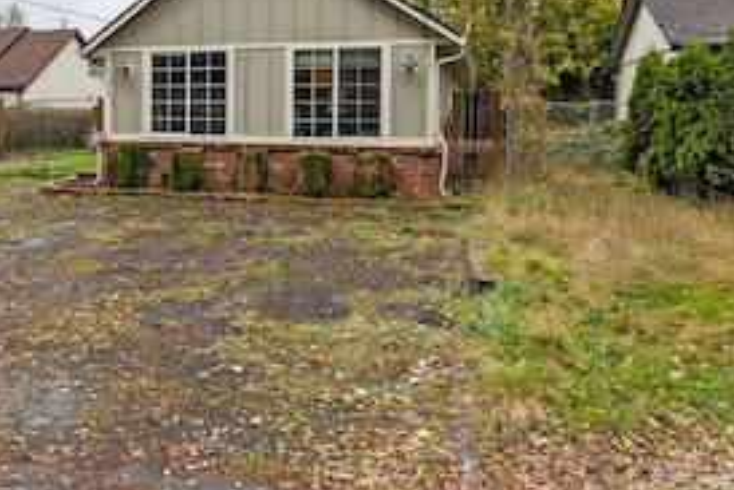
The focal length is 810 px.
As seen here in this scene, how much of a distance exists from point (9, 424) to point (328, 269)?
13.7 feet

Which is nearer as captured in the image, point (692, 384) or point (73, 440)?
point (73, 440)

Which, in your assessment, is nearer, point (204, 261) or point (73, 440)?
point (73, 440)

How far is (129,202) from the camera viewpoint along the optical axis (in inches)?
489

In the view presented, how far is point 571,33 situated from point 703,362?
2040 centimetres

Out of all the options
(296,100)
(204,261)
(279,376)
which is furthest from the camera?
(296,100)

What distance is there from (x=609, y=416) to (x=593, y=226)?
17.3ft

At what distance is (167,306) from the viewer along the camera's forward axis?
623 centimetres

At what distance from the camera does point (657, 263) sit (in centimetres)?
789

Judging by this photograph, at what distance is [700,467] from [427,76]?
9168 millimetres

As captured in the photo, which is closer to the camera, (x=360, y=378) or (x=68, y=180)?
(x=360, y=378)

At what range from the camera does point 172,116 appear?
523 inches

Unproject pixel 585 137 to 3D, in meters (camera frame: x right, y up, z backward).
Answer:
(4.37, 2.30, -17.88)

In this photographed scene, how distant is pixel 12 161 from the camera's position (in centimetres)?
2114

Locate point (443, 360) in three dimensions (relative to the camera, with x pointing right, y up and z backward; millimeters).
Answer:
(418, -664, -5249)

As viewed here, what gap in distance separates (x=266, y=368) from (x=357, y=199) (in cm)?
793

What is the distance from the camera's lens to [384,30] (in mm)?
12578

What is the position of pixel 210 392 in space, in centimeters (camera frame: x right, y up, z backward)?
(-87, -79, -452)

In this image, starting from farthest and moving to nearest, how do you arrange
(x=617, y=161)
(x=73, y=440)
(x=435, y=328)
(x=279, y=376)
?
(x=617, y=161)
(x=435, y=328)
(x=279, y=376)
(x=73, y=440)

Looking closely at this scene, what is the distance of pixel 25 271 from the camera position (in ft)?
23.7

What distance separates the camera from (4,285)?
6689 millimetres

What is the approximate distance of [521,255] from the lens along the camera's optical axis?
8.10 meters

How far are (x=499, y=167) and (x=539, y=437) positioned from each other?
10.6 m
